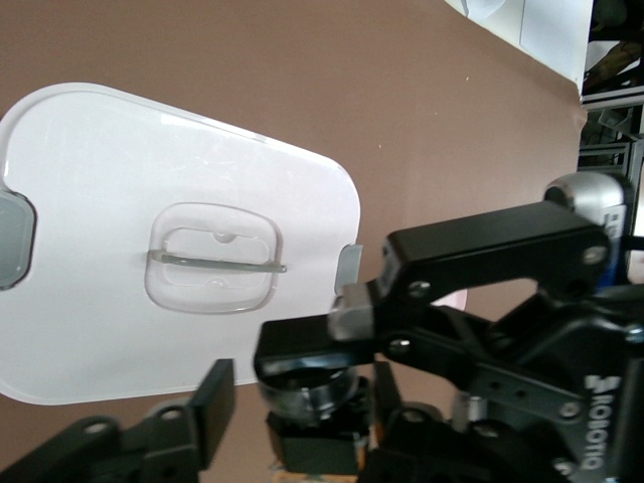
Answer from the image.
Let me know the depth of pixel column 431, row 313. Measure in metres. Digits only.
0.139
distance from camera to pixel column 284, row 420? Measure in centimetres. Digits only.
13.4
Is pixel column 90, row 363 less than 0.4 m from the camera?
Yes
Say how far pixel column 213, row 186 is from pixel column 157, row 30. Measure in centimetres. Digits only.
23.2
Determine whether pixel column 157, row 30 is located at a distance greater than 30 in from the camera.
No
